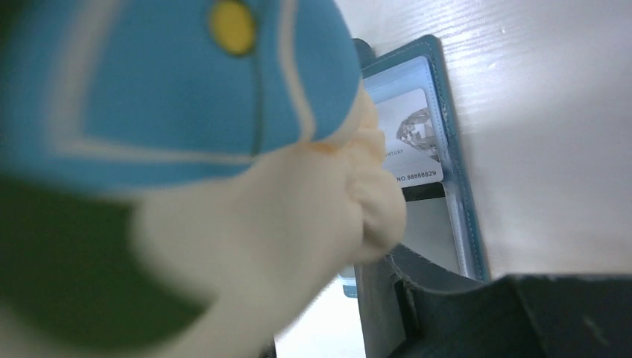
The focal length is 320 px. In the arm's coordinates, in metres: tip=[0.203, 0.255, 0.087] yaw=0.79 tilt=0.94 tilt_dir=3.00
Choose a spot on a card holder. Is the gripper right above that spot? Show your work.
Card holder: pixel (405, 74)
Going straight down, the gripper lands at: (392, 187)
Offset right in the picture ≈ 0.010 m
Offset up in the picture ≈ 0.069 m
Picture right, in the arm's axes = (cos(yaw), sin(yaw)) = (cos(0.79), sin(0.79)) = (0.704, 0.710)
Picture up, in the arm's axes = (-sin(yaw), cos(yaw)) = (-0.710, 0.704)
Move = offset right · picture right + offset up · picture up = 0.010 · (0.704, 0.710) + 0.069 · (-0.710, 0.704) = (-0.042, 0.056) m
Goal = tip + move = (0.203, 0.255) + (-0.042, 0.056) = (0.161, 0.311) m
Length of the move = √((-0.042)² + 0.056²) = 0.070 m
Lined up (within 0.02 m)? 0.070 ≥ 0.02, so no
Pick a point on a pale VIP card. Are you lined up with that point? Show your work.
Pale VIP card: pixel (411, 162)
Going straight down, the gripper lands at: (392, 187)
Offset right in the picture ≈ 0.016 m
Offset up in the picture ≈ 0.019 m
Picture right, in the arm's axes = (cos(yaw), sin(yaw)) = (cos(0.79), sin(0.79)) = (0.704, 0.710)
Picture up, in the arm's axes = (-sin(yaw), cos(yaw)) = (-0.710, 0.704)
Move = offset right · picture right + offset up · picture up = 0.016 · (0.704, 0.710) + 0.019 · (-0.710, 0.704) = (-0.002, 0.025) m
Goal = tip + move = (0.203, 0.255) + (-0.002, 0.025) = (0.201, 0.280) m
Length of the move = √((-0.002)² + 0.025²) = 0.025 m
Lined up (within 0.02 m)? 0.025 ≥ 0.02, so no
